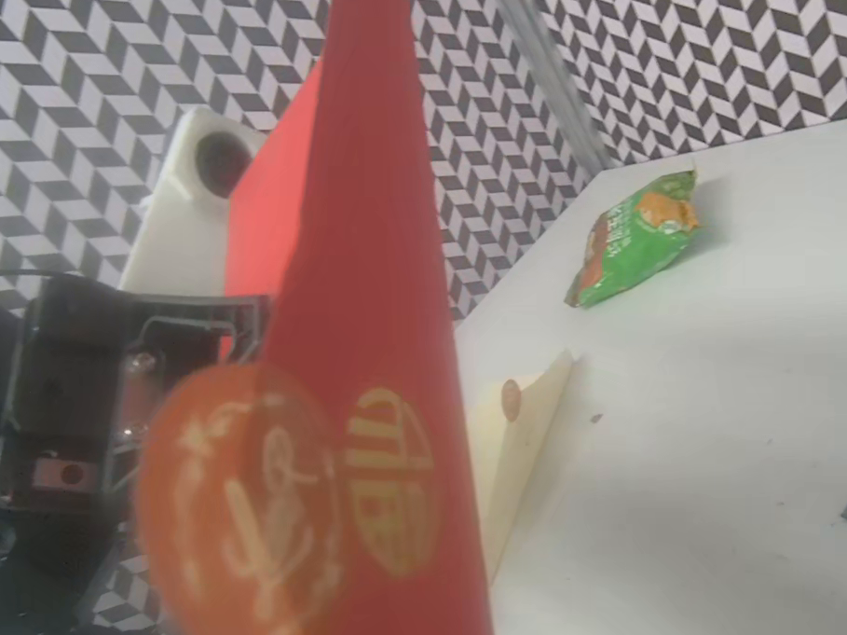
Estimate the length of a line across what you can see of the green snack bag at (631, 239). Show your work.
Real span ≈ 7.0 cm
Opposite edges: (612, 208), (654, 274)
Span in pixels = sqrt((654 - 612)^2 + (274 - 208)^2) = 78 px
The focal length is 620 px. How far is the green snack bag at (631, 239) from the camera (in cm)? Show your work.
Depth = focal length * real span / span in pixels = 620 * 7.0 / 78 = 55.6 cm
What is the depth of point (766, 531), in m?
0.327
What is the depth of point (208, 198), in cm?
24.0
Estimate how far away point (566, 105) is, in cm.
81.2
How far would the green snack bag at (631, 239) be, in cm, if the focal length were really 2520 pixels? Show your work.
Depth = focal length * real span / span in pixels = 2520 * 7.0 / 78 = 226.2 cm
